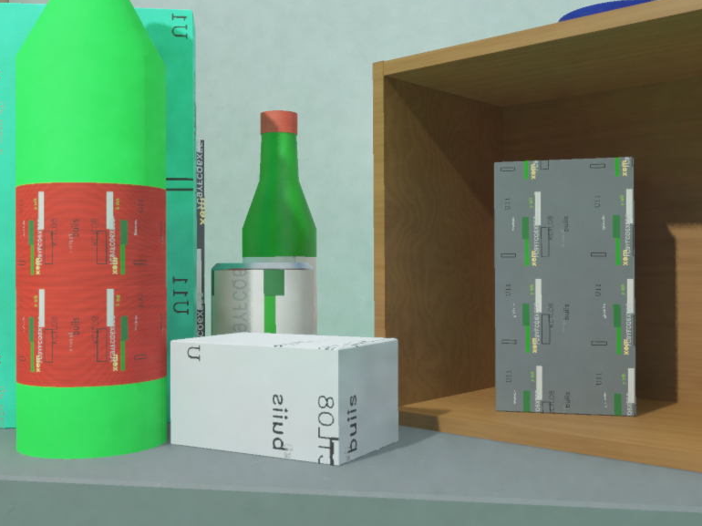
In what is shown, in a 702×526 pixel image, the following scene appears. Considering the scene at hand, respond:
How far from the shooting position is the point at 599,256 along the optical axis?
20.94 inches

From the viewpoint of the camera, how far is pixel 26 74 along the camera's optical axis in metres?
0.475

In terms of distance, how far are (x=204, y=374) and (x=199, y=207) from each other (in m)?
0.347

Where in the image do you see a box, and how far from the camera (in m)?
(565,286), 0.537 m

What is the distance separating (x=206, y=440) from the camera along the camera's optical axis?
486 mm

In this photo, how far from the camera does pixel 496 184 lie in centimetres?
54.9

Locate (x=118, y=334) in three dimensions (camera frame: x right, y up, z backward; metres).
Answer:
(-0.133, -0.041, -0.473)

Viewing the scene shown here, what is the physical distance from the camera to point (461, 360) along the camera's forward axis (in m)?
0.629

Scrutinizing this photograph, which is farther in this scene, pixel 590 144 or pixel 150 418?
pixel 590 144

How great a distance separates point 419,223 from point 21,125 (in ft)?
0.885

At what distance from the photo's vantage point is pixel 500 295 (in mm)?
548

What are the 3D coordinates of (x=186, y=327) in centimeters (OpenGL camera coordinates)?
(-11.3, -4.5, -57.0)

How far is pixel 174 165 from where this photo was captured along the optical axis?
570mm

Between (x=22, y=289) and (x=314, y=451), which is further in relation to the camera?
(x=22, y=289)

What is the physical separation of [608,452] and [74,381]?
299 mm

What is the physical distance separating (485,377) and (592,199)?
185mm

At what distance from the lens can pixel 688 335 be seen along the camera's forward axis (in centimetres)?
57.5

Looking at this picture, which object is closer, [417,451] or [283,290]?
[417,451]
